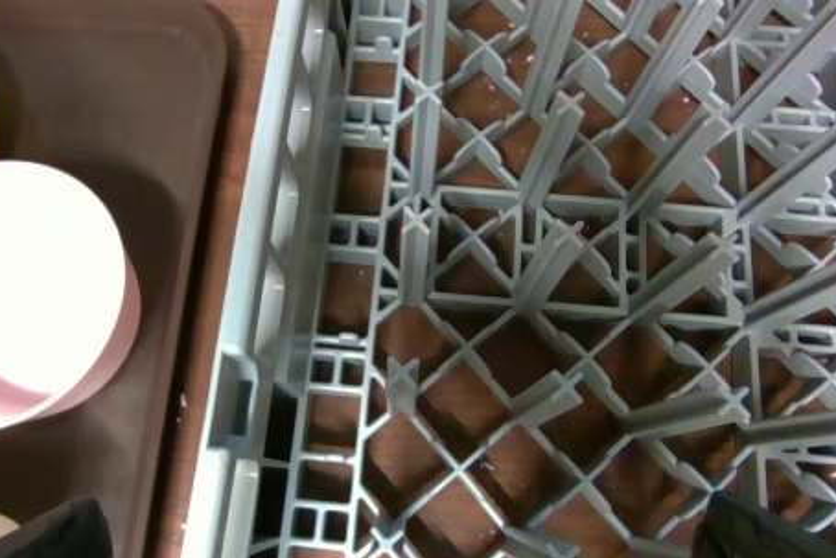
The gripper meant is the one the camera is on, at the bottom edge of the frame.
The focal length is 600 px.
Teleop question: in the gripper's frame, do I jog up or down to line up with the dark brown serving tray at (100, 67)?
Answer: up
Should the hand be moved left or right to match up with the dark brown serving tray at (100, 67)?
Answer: left
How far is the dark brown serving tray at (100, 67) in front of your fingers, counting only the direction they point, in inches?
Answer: 11.3 inches
